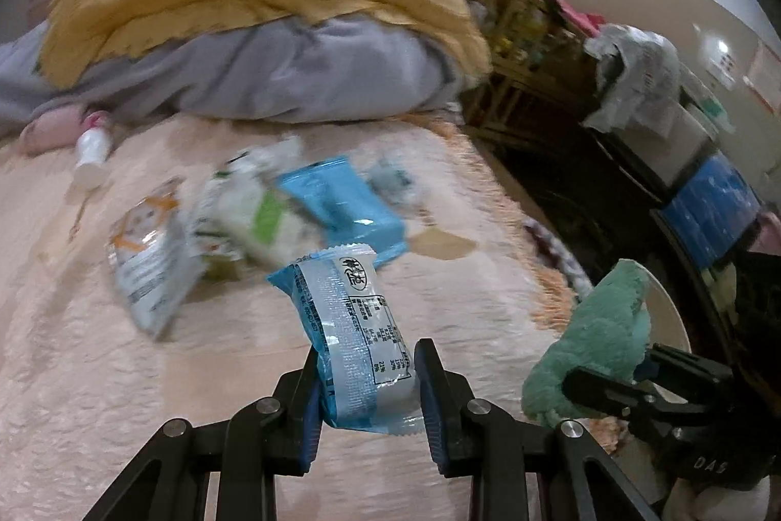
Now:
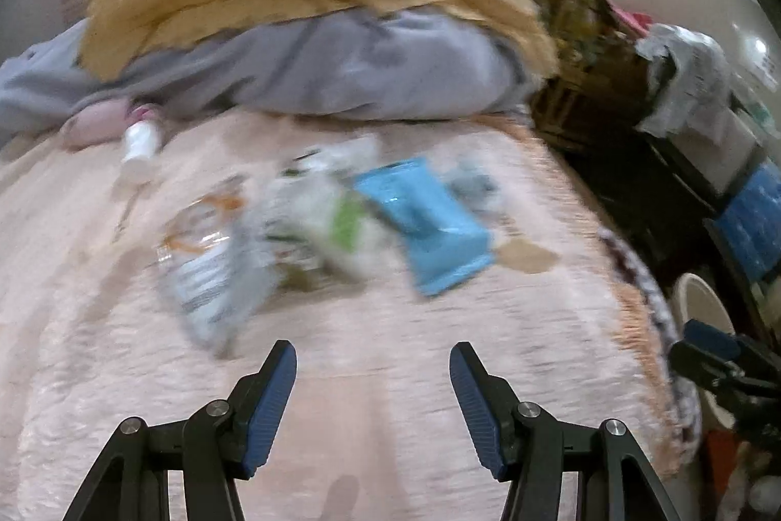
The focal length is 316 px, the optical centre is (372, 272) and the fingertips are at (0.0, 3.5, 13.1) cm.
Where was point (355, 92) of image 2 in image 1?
[285, 97]
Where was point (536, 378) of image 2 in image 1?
[448, 355]
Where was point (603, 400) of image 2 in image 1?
[520, 376]
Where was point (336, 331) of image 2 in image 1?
[258, 315]
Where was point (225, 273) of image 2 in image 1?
[162, 267]
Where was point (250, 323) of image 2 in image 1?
[183, 310]
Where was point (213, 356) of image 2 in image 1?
[154, 340]
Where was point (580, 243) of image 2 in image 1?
[500, 231]
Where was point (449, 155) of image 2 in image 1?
[373, 153]
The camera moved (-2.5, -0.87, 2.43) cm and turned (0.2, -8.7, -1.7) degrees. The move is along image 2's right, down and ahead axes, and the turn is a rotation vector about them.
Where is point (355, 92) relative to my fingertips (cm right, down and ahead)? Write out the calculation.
Same point in image 1: (285, 97)
Lens distortion: too large to triangulate
Depth ≈ 26.4 cm
Right of the camera ≈ -1.5 cm
Down from the camera ≈ -17.1 cm
Offset = (right, down, depth) - fingertips = (-1.5, -17.1, 26.4) - (0.0, 3.5, 13.1) = (-1.5, -20.6, 13.3) cm
Would the fingertips close on that exact spot? no
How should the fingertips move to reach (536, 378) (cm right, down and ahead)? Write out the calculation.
Same point in image 1: (448, 355)
Lens distortion: too large to triangulate
Depth ≈ 18.3 cm
Right of the camera ≈ 11.1 cm
Down from the camera ≈ 7.1 cm
Offset = (right, down, depth) - fingertips = (11.1, 7.1, 18.3) - (0.0, 3.5, 13.1) = (11.1, 3.6, 5.2) cm
Would the fingertips close on that exact spot? no
